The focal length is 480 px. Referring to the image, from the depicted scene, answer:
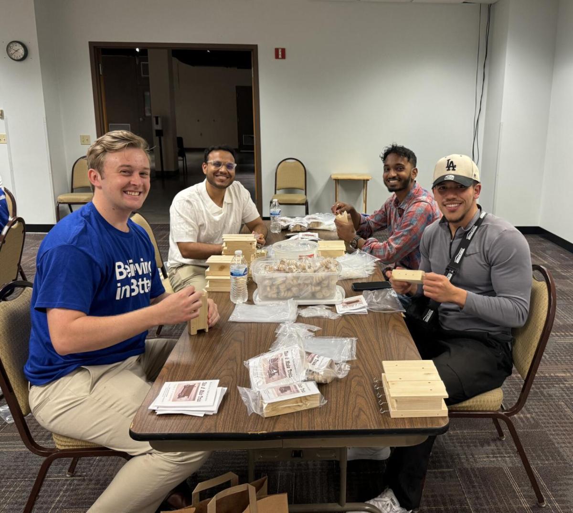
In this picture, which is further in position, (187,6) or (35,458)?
(187,6)

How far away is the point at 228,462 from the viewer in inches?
82.7

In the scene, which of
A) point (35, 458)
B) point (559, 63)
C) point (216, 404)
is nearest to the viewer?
point (216, 404)

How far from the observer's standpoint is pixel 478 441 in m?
2.23

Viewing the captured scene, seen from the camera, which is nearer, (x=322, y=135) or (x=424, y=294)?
(x=424, y=294)

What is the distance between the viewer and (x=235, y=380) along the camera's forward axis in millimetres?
1345

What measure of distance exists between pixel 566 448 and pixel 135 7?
6275 mm

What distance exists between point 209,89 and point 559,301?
14767 millimetres

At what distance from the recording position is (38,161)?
6.09m

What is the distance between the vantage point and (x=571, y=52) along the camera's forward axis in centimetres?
532

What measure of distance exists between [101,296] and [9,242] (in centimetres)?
180

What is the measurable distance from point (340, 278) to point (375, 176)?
184 inches

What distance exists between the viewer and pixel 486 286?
72.1 inches

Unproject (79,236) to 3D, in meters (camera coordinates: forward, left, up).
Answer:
(1.48, 0.64, 0.06)

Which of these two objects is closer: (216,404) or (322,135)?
(216,404)

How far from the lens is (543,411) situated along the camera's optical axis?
8.04ft

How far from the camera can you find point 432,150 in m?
6.58

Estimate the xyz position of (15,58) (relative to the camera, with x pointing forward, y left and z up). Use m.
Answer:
(5.81, 3.27, 2.38)

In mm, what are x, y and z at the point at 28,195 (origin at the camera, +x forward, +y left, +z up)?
(6207, 3326, 782)

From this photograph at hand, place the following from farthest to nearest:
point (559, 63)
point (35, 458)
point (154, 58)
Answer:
point (154, 58) > point (559, 63) > point (35, 458)

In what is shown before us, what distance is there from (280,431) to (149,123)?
464 inches

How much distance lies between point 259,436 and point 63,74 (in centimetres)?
642

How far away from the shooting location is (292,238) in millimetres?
2895
